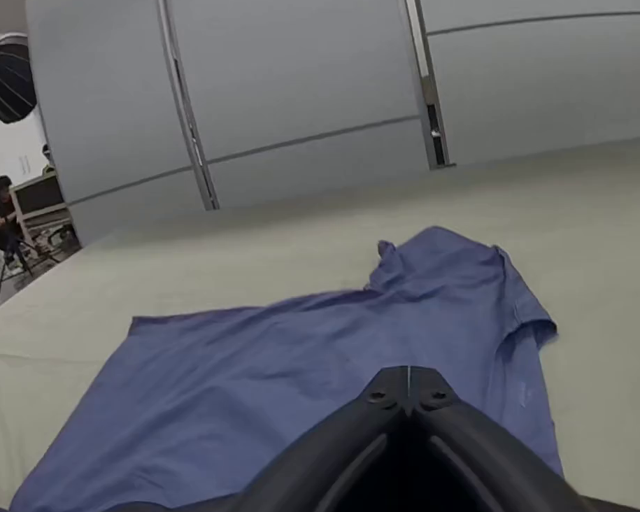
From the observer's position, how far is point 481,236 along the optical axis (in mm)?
629

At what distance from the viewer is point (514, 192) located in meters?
0.771

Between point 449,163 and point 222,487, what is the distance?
140.9 centimetres

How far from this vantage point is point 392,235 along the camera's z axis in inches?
28.96

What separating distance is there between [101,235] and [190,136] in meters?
0.842

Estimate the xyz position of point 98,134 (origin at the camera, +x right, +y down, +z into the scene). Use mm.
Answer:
(-1146, -561, 1786)

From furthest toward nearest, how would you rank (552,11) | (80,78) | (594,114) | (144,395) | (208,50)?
1. (80,78)
2. (208,50)
3. (594,114)
4. (552,11)
5. (144,395)

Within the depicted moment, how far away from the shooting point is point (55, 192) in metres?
3.488

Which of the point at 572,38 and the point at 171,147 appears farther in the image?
the point at 171,147

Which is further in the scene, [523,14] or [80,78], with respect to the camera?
[80,78]

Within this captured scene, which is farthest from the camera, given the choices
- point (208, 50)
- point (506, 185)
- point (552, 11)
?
point (208, 50)

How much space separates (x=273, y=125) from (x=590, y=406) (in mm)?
1527

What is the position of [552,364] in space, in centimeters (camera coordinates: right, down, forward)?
(22.2, 11.4, 33.8)

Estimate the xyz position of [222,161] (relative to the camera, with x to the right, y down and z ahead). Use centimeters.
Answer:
(-43.6, -40.1, 169.8)

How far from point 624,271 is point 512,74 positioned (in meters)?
1.162

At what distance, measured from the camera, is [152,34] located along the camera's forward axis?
1521 millimetres

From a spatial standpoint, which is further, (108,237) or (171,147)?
(171,147)

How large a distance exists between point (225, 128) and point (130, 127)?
51.9 centimetres

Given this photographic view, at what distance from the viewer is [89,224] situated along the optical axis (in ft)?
6.654

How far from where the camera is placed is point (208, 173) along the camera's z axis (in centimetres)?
173.9

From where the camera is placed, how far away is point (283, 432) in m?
0.384

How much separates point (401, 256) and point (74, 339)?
0.630m

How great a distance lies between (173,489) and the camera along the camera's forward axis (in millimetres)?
340
